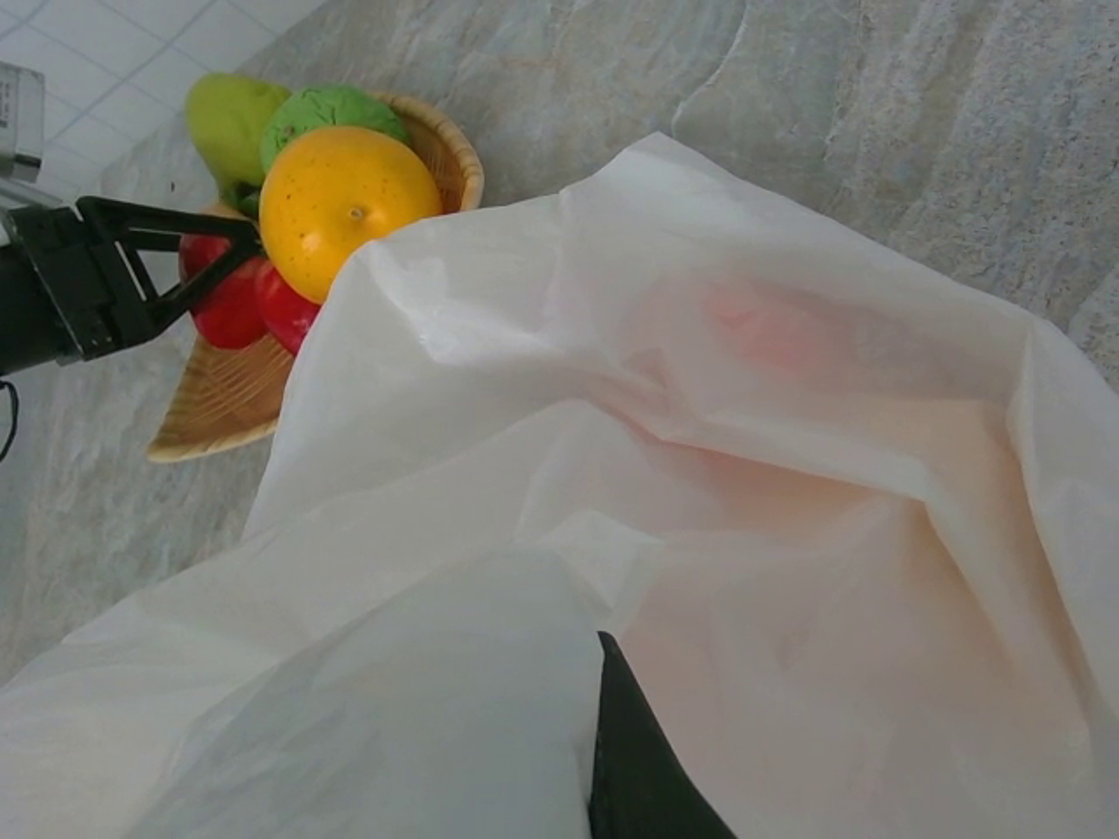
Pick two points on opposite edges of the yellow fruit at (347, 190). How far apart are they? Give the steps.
Actual span: about 7.2 cm
Opposite edges: (268, 251), (406, 146)
Span in the image = sqrt((406 - 268)^2 + (251 - 146)^2) = 173 px
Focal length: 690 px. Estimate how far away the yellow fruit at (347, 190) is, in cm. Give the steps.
Distance from the camera = focal length * actual span / span in the image = 690 * 7.2 / 173 = 28.7 cm
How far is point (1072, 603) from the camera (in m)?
0.171
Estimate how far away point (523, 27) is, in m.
0.354
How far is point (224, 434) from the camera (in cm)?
34.6
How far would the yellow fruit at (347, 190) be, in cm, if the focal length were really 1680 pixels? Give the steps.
Distance from the camera = focal length * actual span / span in the image = 1680 * 7.2 / 173 = 69.9 cm
